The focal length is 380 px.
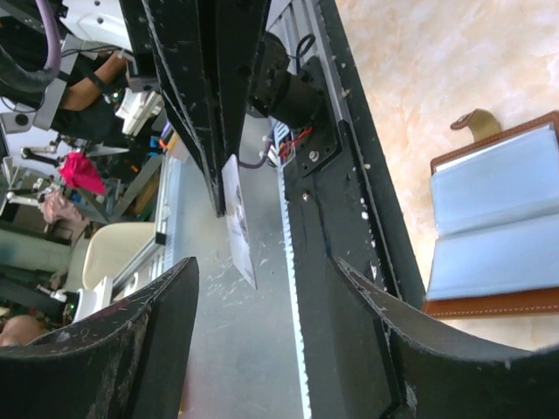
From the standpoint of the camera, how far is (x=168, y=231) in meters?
0.840

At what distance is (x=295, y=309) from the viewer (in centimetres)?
43.5

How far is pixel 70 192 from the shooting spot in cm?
314.3

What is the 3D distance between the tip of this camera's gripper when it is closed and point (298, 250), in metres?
0.315

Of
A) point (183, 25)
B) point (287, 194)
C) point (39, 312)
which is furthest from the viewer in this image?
point (39, 312)

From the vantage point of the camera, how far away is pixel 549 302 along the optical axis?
217mm

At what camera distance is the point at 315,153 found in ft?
1.595

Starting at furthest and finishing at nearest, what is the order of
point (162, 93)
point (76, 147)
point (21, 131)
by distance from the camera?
point (76, 147) > point (21, 131) > point (162, 93)

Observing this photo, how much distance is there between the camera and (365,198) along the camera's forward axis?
412 mm

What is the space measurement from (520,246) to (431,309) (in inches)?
2.84

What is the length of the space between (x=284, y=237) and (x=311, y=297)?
0.101m

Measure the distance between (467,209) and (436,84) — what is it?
149 mm

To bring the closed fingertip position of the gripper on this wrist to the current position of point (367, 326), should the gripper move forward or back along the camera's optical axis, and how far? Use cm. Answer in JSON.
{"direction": "back", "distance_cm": 6.1}

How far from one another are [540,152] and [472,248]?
0.083 meters

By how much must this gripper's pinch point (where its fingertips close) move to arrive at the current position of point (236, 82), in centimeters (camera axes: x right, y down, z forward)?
(-1.4, -8.3, 3.5)

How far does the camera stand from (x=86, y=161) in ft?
8.961

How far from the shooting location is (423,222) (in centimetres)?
34.3

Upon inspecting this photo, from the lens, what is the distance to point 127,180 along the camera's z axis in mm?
3401

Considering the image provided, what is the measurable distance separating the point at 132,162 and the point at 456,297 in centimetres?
331.3

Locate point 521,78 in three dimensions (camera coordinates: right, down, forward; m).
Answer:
(0.198, -0.107, 0.311)

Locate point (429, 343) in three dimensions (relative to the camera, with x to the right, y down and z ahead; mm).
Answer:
(28, 25, 70)

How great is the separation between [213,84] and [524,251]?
22.0 cm

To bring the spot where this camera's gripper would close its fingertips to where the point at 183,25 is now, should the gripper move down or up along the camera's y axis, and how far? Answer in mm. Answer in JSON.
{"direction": "up", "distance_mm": 100}

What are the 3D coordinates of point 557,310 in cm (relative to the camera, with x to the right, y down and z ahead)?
(15.6, 5.6, 21.2)

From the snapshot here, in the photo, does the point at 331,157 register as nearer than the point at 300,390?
No

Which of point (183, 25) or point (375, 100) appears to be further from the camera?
point (375, 100)

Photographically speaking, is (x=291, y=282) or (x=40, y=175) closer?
(x=291, y=282)
